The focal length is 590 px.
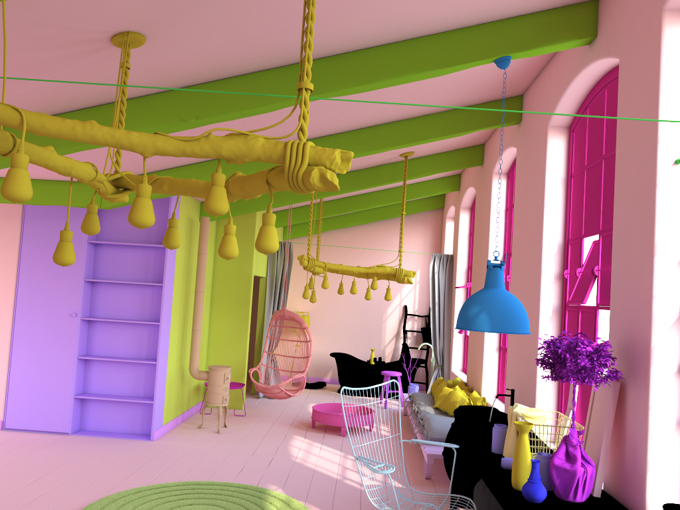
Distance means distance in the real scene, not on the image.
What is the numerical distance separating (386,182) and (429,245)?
4398 millimetres

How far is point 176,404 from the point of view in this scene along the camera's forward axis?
784 cm

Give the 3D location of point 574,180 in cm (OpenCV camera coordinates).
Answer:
(205, -71, 515)

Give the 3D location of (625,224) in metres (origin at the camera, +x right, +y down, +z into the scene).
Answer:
(1.73, -0.22, 3.58)

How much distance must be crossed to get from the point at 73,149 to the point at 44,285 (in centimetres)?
339

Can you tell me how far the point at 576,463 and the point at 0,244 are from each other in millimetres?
6889

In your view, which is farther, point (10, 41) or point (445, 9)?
point (445, 9)

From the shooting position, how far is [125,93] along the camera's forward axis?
3.48 meters

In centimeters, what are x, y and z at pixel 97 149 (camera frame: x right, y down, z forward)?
(-219, -101, 532)

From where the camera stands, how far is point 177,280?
24.9 feet

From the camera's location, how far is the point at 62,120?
7.10 ft

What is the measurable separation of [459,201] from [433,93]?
16.0 ft

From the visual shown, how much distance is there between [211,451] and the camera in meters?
6.76

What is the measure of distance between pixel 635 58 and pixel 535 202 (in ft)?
6.83

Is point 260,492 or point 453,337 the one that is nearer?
point 260,492

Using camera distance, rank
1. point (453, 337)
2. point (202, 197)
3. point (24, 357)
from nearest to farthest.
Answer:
point (202, 197), point (24, 357), point (453, 337)

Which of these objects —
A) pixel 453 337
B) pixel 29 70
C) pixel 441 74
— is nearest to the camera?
pixel 29 70

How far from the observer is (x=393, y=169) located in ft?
27.3

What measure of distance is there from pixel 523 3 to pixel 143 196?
3.11 meters

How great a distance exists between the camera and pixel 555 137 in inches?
209

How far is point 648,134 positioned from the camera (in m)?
3.35

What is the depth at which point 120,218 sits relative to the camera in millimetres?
7427
